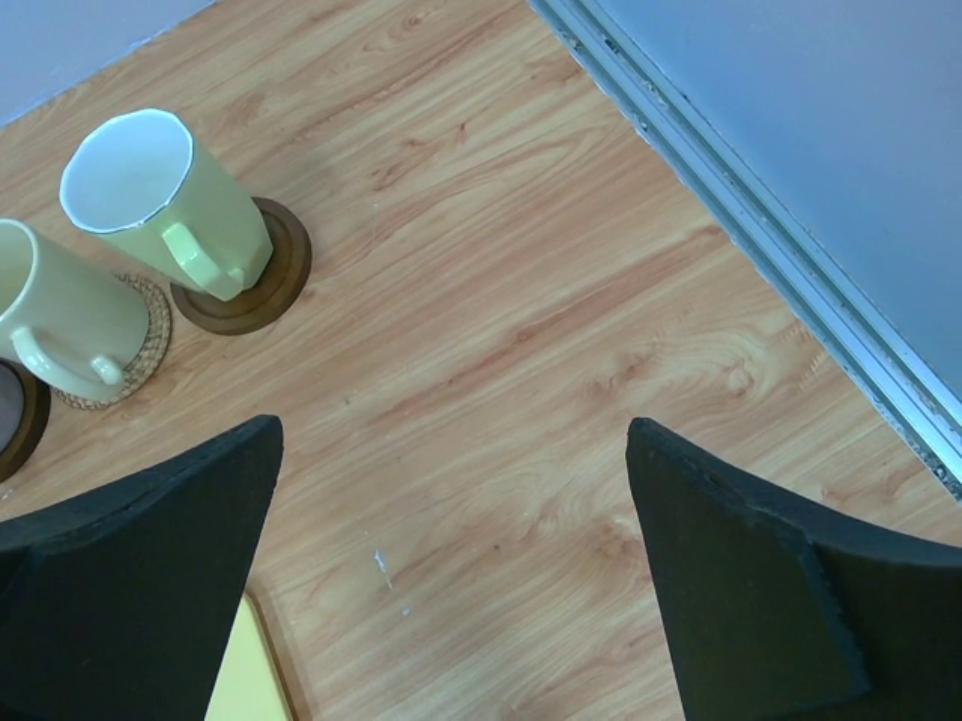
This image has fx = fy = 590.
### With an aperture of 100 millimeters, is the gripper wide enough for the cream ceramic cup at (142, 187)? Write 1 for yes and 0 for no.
1

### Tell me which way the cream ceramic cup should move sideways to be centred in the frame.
right

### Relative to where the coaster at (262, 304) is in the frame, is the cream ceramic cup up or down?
up

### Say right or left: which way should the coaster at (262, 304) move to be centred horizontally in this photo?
right

